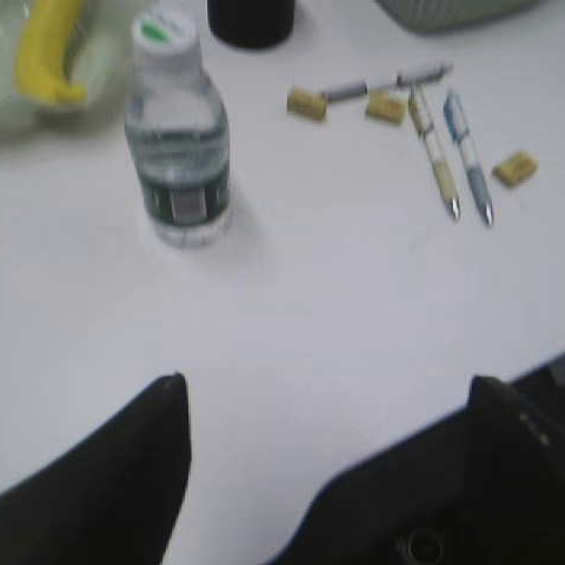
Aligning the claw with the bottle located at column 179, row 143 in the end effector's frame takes 76 millimetres to the left and 23 millimetres up.
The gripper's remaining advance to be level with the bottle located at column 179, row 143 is 216 millimetres.
